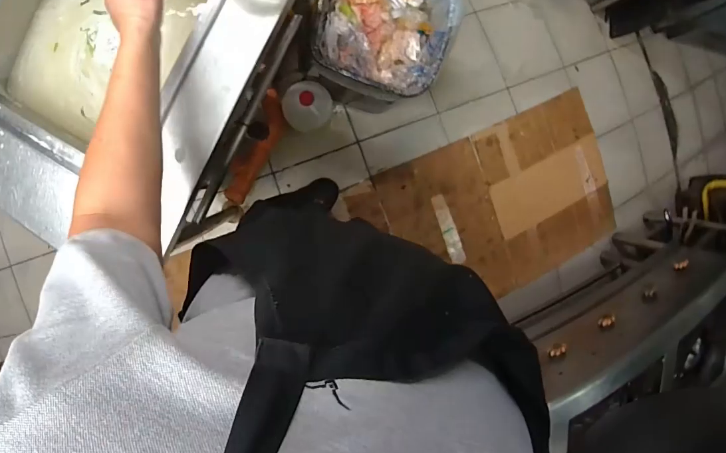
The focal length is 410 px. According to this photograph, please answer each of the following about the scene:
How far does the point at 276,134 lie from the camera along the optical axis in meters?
1.23

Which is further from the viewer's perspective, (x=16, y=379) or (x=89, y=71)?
(x=89, y=71)

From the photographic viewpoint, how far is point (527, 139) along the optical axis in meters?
1.42

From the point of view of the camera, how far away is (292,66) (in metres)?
1.25

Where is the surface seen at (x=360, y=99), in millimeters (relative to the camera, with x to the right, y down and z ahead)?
(0, -417, 1316)

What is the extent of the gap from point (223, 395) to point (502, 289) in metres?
1.47

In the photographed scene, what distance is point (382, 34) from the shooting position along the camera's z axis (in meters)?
0.90

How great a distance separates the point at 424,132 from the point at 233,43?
959 millimetres

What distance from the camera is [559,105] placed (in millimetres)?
1447

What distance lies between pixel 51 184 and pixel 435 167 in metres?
1.15

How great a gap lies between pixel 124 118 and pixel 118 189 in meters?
0.08

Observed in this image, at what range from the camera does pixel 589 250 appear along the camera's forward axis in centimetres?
147.4

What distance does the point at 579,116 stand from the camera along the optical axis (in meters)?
1.45

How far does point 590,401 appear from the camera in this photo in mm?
757

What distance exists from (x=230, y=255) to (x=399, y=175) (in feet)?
3.60

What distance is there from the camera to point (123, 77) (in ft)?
1.11

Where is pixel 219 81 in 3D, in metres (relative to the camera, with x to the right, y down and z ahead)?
(-0.185, -0.192, 0.490)

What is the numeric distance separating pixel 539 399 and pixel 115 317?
276 mm

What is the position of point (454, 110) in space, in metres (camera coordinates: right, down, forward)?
(0.336, -0.394, 1.384)
